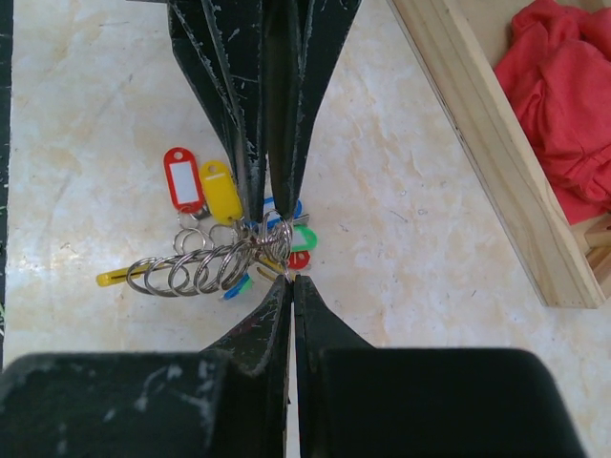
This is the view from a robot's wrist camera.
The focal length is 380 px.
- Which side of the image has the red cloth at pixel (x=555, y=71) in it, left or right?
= right
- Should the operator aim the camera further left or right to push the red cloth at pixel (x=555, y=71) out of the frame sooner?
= left
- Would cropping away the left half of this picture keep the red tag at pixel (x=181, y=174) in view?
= no
